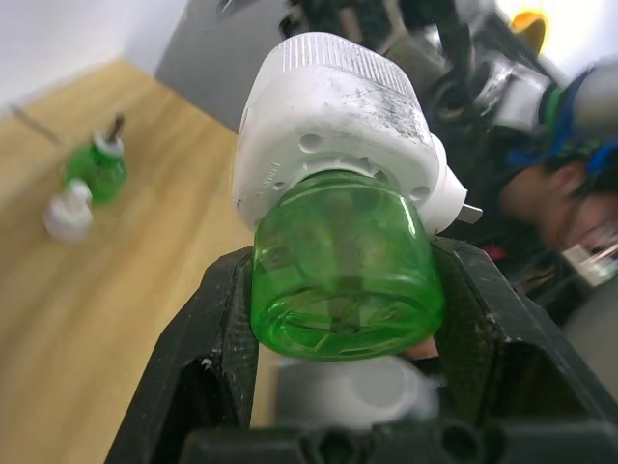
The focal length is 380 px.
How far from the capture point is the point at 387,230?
78 mm

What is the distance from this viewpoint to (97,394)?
0.25 metres

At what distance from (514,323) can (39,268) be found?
0.32 meters

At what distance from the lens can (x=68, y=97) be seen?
417mm

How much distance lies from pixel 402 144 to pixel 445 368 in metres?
0.05

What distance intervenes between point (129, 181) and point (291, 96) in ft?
1.14

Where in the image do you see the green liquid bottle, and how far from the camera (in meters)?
(341,275), 0.071 meters

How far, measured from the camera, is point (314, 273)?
7.2 centimetres

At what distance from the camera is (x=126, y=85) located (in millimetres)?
506

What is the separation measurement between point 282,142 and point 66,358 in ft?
0.82

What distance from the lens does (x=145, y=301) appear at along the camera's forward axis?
1.022 ft

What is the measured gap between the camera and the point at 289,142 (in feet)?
0.29

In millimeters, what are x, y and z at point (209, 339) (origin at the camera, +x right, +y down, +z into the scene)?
(-17, 18, 63)

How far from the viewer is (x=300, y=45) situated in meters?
0.11

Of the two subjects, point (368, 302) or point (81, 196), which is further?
point (81, 196)

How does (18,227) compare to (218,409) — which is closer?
(218,409)

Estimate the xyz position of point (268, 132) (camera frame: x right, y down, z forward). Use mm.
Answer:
(-9, -23, 89)
